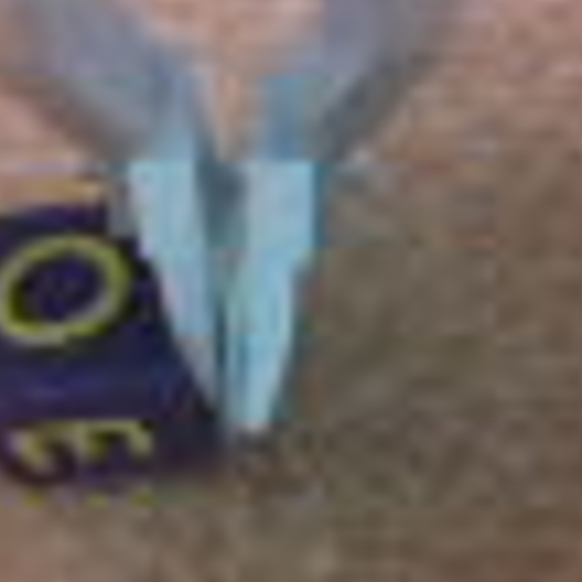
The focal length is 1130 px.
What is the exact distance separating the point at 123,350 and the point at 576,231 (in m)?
0.094

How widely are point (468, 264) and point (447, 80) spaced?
0.144ft

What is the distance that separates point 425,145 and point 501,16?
38mm

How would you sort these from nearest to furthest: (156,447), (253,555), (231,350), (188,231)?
1. (253,555)
2. (188,231)
3. (231,350)
4. (156,447)

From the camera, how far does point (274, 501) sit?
0.187 metres

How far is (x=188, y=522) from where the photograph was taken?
18.5 centimetres

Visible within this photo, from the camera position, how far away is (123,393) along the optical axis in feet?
0.778

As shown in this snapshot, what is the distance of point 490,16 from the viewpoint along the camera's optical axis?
243mm

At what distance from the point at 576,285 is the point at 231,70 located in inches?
3.25

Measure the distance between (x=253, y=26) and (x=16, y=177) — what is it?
6.0 centimetres

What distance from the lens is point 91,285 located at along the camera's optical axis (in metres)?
0.244

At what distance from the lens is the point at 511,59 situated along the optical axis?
23.7 cm

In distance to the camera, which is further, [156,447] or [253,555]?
[156,447]

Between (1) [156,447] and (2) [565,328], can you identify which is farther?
(1) [156,447]

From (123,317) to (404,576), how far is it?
0.294 ft

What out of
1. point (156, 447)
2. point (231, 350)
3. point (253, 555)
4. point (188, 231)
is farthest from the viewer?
point (156, 447)

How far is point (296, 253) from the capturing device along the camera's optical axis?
0.680 feet

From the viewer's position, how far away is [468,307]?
0.207 m

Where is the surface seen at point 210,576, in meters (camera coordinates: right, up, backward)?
(-0.013, -0.046, -0.181)

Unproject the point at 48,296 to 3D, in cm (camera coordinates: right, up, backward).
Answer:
(-5.2, -0.1, -24.4)

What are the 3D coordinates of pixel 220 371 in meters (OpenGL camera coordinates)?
(-0.015, -0.017, -0.237)

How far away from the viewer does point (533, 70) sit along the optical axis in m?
0.235

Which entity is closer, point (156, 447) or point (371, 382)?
point (371, 382)
